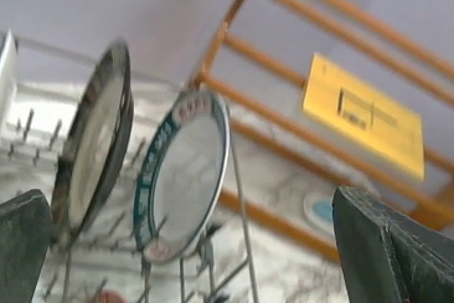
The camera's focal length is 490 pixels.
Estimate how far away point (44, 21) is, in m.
0.65
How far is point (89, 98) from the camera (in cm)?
54.5
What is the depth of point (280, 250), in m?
0.73
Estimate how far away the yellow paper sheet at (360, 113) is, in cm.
78.2
